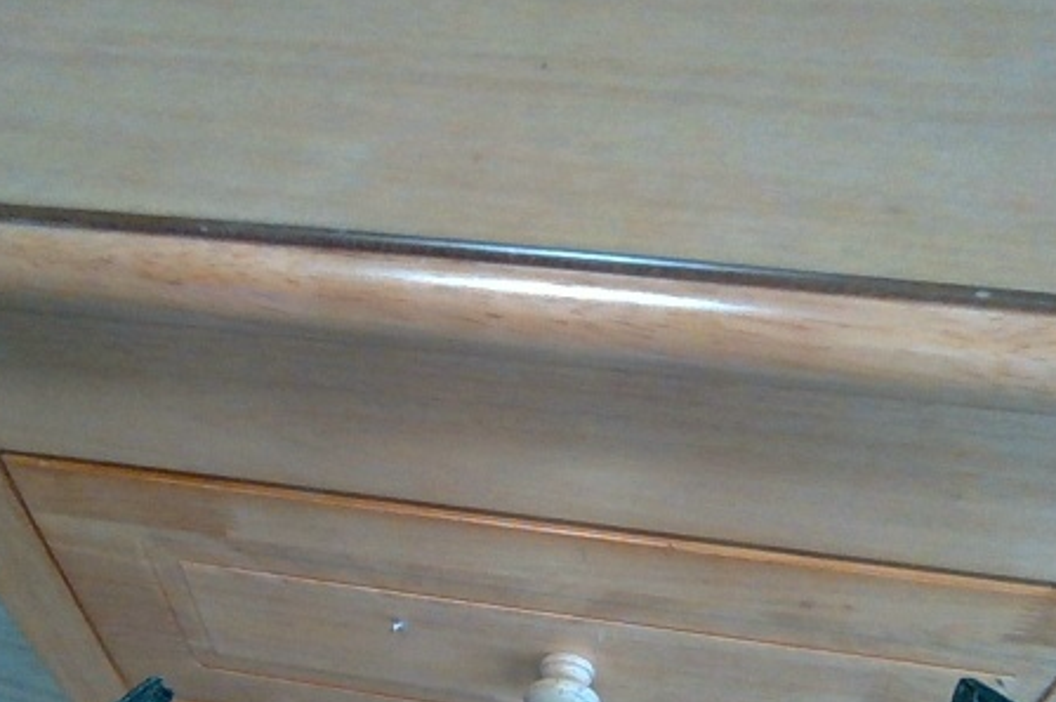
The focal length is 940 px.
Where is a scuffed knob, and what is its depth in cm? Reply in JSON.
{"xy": [562, 698], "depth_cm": 30.1}
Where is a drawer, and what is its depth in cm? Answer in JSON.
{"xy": [755, 670], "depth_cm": 29.9}
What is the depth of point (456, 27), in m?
0.286
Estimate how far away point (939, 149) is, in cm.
22.7
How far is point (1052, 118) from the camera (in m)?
0.236
